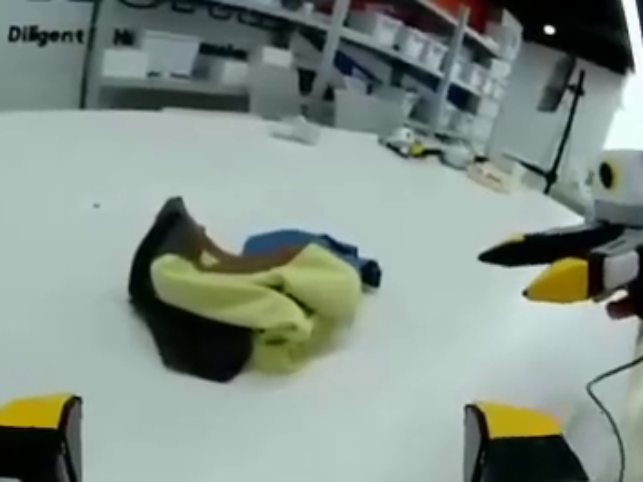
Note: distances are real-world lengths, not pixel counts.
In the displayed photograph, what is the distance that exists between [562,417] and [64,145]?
85.7 cm

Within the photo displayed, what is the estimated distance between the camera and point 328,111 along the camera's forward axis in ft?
8.698

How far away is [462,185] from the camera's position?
3.810 feet

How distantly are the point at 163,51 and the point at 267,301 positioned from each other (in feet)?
7.357

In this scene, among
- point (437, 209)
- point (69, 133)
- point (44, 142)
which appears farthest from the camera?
point (437, 209)

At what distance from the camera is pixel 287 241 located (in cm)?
42.4

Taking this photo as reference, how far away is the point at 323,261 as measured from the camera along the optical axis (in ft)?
1.131

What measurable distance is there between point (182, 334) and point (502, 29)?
526.3cm

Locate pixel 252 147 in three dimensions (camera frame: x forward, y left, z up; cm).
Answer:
(85.3, 15.5, 21.4)

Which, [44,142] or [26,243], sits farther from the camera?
[44,142]

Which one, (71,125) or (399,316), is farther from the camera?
(71,125)

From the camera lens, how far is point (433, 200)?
0.891m

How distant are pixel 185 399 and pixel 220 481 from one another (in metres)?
0.068

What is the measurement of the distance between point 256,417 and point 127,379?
0.096 m

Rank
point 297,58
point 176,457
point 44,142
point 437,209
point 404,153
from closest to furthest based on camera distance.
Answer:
point 176,457 → point 44,142 → point 437,209 → point 404,153 → point 297,58

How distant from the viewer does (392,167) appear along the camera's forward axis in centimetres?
106.9

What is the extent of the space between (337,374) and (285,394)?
0.054 m

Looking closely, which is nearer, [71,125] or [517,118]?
[71,125]

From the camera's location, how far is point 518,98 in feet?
15.324

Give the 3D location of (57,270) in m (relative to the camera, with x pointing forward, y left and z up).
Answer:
(0.301, 0.248, -0.030)

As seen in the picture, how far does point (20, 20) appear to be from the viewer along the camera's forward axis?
152.7cm

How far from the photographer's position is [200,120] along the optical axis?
988 mm

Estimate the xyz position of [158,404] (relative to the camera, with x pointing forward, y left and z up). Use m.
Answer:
(0.228, 0.108, -0.113)
